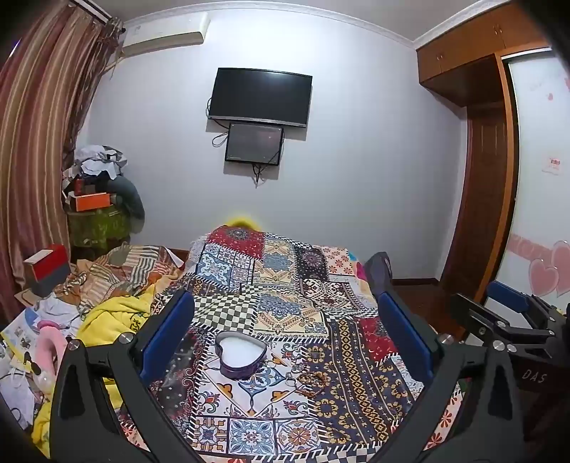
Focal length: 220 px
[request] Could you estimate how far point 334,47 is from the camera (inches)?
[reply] 53.0 in
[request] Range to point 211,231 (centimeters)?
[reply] 168.9 cm
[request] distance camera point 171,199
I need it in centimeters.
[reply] 158.2 cm
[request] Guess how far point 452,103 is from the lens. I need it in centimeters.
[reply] 152.7 cm
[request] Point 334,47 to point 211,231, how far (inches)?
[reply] 74.3 in
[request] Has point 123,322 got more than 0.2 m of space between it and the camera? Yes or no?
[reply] yes
